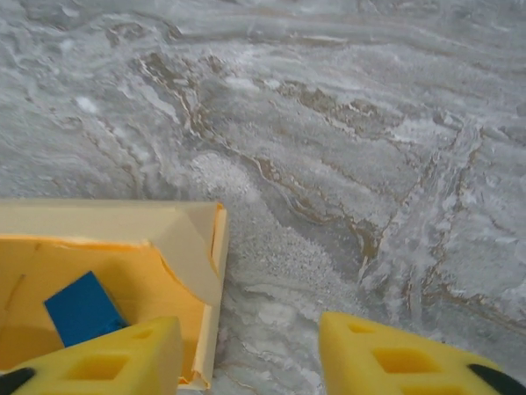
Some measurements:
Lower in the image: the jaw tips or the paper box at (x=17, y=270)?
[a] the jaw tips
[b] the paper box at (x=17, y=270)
a
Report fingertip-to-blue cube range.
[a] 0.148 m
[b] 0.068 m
a
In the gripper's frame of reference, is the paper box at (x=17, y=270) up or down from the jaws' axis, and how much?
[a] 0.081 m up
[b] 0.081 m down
b
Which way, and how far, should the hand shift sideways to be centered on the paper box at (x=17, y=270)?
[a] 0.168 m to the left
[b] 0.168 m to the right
a
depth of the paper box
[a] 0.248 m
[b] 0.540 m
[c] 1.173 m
a
